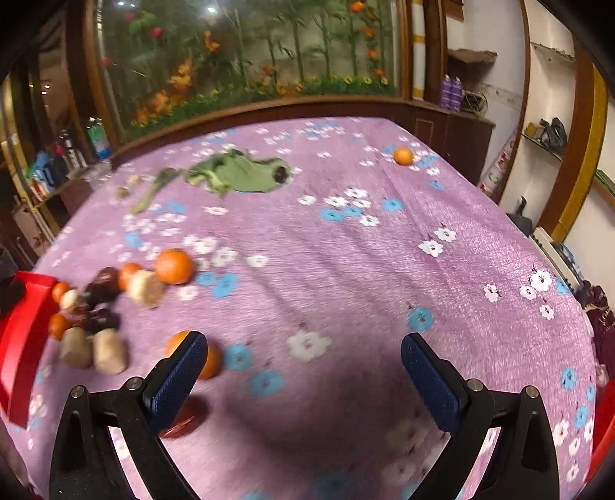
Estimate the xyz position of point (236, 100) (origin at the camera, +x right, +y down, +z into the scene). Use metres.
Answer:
(-0.371, -0.907, 1.026)

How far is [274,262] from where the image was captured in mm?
215

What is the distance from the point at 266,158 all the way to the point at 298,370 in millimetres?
367

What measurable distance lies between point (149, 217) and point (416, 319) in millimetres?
366

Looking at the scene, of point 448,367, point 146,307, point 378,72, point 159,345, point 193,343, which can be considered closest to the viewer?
point 448,367

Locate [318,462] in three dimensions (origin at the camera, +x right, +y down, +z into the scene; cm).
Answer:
(0.8, 11.6, 10.3)

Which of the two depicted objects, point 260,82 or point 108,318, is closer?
point 108,318

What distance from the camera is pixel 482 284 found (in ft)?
0.577

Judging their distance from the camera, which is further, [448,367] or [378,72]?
[378,72]

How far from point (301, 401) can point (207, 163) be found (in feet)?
1.353

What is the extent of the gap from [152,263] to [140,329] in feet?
0.285

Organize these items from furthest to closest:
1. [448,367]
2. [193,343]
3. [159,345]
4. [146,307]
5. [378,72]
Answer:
[378,72]
[146,307]
[159,345]
[193,343]
[448,367]

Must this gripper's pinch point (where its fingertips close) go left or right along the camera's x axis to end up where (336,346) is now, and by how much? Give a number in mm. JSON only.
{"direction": "right", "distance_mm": 22}

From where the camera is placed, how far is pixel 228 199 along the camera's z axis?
30.0cm

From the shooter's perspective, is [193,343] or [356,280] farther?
[356,280]

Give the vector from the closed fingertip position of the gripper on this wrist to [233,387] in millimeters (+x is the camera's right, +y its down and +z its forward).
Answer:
(-49, 46, 11)

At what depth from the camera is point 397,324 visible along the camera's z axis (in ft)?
0.534

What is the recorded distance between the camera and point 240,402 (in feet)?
0.434

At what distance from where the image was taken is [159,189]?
36.6 centimetres

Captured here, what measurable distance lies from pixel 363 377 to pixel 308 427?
0.158ft

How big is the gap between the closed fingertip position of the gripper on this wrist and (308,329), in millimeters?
39

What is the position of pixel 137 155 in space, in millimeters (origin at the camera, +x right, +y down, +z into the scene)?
(-1024, -676, 1074)

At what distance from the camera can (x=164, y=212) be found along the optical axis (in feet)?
0.994

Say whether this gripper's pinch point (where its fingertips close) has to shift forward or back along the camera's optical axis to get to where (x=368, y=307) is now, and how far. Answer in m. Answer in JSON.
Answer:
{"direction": "forward", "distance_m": 0.045}

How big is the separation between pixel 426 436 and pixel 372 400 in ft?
0.152

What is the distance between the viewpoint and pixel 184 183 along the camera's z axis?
1.190 feet

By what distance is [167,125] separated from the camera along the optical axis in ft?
3.355
